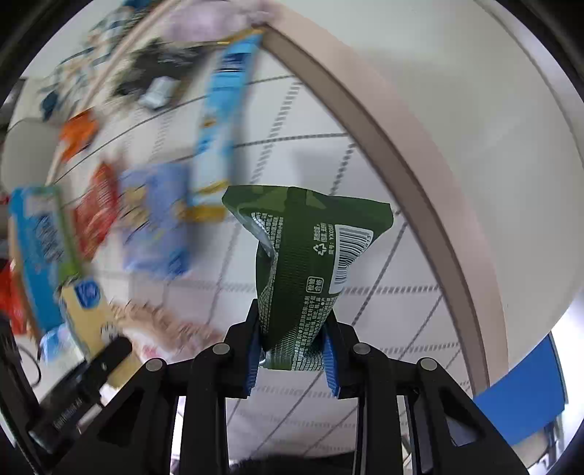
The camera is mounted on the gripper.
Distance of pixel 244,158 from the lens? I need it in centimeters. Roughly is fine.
Close to 14 centimeters.
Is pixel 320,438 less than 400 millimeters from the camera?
yep
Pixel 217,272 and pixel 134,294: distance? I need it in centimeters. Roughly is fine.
12 centimeters
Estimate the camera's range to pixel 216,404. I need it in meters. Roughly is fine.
0.05 meters.
